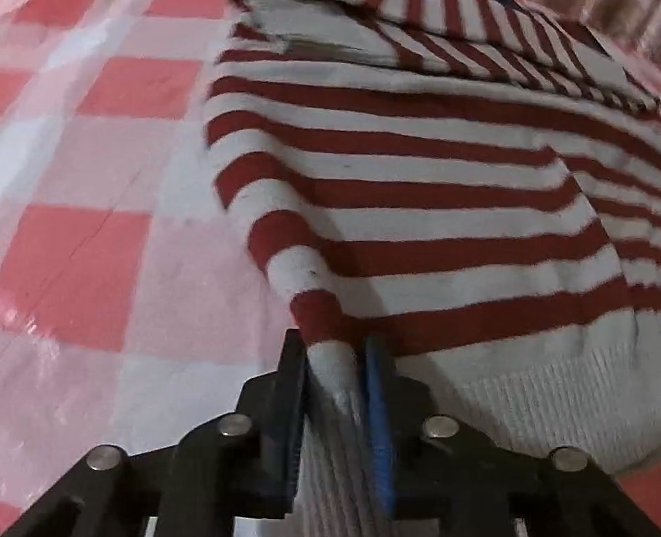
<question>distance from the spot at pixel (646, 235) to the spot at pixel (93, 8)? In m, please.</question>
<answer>0.40 m</answer>
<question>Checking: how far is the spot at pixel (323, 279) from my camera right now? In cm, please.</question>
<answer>13 cm</answer>
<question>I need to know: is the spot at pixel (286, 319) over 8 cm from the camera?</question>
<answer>yes</answer>
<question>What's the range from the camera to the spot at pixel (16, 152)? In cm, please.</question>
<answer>15 cm</answer>
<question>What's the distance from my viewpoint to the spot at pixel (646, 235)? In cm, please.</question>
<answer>20 cm</answer>
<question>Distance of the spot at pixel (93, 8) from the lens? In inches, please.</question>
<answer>9 in</answer>
